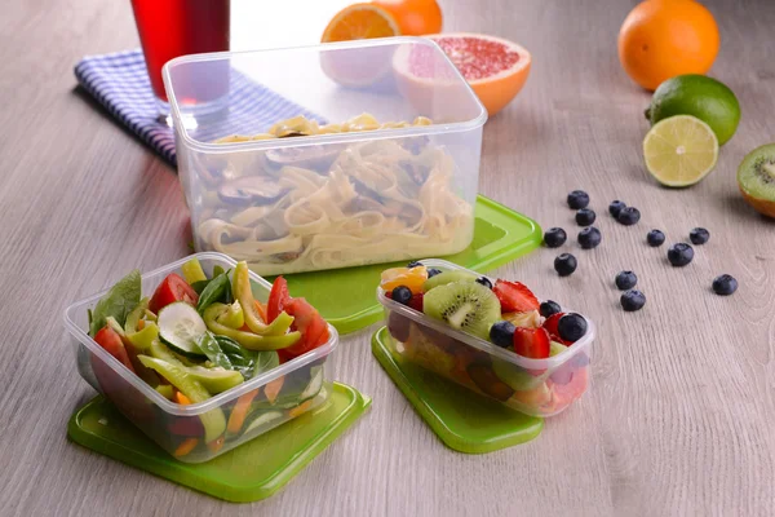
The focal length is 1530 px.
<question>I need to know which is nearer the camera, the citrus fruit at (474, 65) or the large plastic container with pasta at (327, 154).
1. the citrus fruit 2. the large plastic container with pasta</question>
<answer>2</answer>
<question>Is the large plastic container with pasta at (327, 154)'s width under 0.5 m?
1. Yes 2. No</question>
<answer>1</answer>
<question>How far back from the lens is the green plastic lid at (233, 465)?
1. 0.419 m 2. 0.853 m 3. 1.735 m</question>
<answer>2</answer>
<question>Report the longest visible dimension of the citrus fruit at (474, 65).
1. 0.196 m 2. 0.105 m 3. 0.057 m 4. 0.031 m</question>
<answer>2</answer>
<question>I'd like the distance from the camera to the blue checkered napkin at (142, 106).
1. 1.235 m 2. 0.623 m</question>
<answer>1</answer>
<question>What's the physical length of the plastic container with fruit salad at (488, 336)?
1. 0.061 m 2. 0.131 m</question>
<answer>2</answer>
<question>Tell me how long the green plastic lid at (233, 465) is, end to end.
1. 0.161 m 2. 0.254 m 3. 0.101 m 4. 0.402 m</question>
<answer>1</answer>
